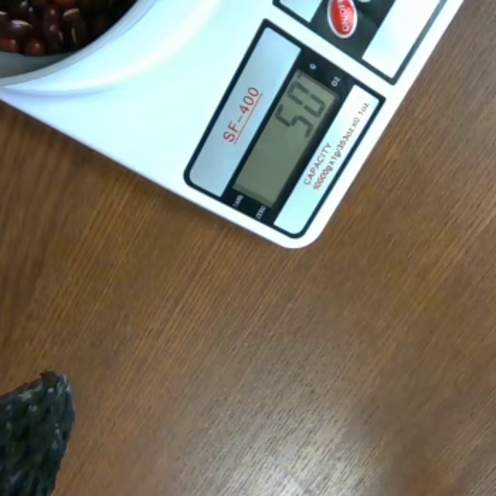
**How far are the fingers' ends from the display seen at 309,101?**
122 mm.

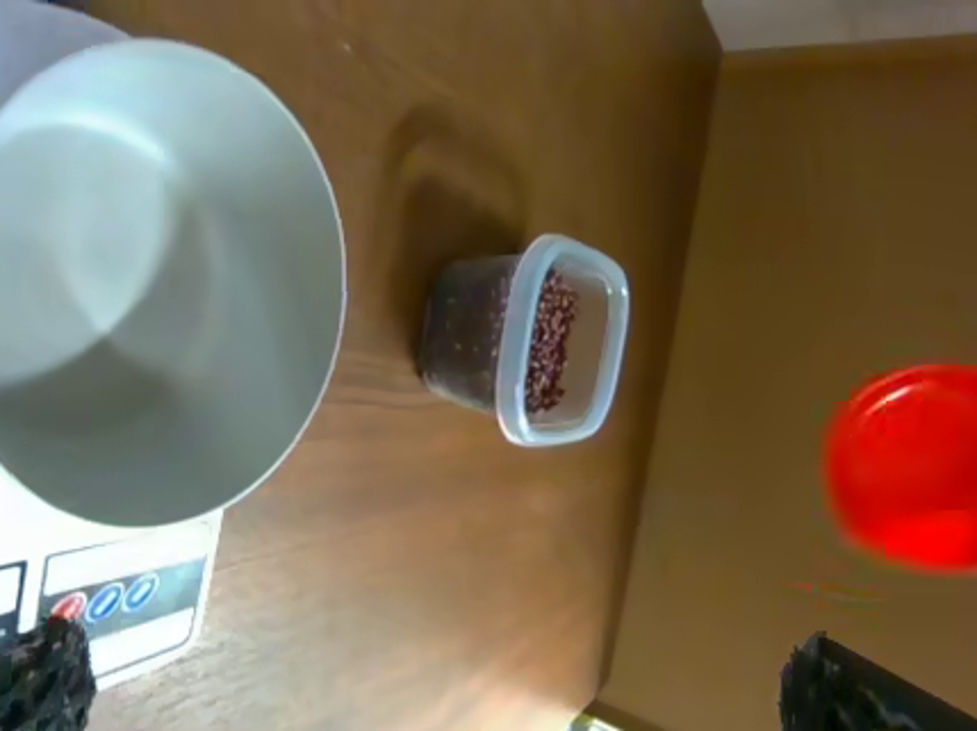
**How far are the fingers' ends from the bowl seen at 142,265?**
174 mm.

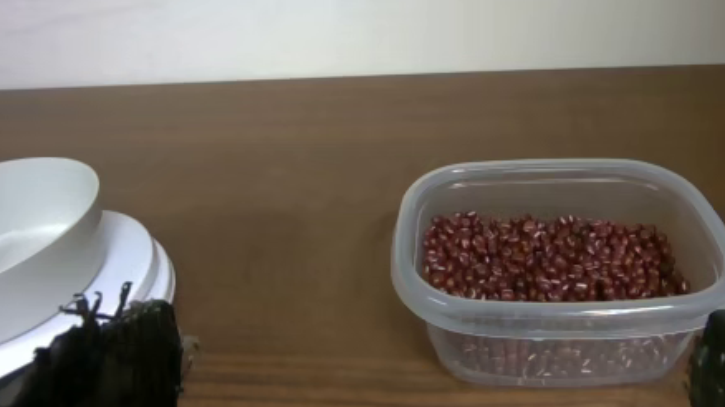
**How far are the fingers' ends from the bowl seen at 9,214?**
347 mm.

